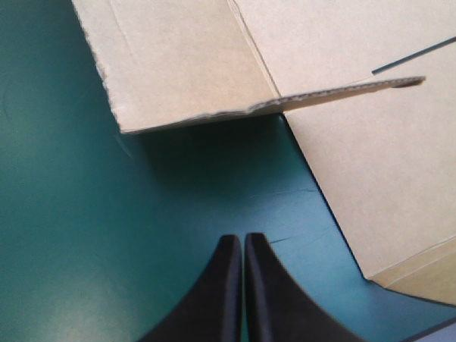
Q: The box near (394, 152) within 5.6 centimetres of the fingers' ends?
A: No
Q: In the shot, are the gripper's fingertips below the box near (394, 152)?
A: Yes
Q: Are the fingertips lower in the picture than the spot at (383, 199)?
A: Yes
